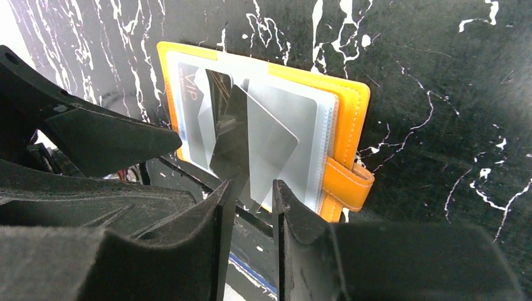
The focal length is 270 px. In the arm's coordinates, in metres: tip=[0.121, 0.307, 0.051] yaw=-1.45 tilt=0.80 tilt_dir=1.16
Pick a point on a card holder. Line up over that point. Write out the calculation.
Card holder: pixel (346, 180)
Where the gripper would land: (279, 167)
Error right in the picture ≈ 0.041 m
Error up in the picture ≈ 0.008 m (as if seen from straight overhead; perspective puts the point's pixel below the landing spot)
Picture right, in the arm's axes = (cos(yaw), sin(yaw)) = (cos(-1.45), sin(-1.45)) = (0.121, -0.993)
Picture up, in the arm's axes = (-sin(yaw), cos(yaw)) = (0.993, 0.121)
Move = error right * picture right + error up * picture up = 0.041 * (0.121, -0.993) + 0.008 * (0.993, 0.121) = (0.013, -0.040) m
Target = tip + move = (0.121, 0.307) + (0.013, -0.040) = (0.134, 0.267) m
Distance to move = sqrt(0.013^2 + (-0.040)^2) = 0.042 m
Lined up before the move (within 0.02 m)? 0.042 >= 0.02, so no
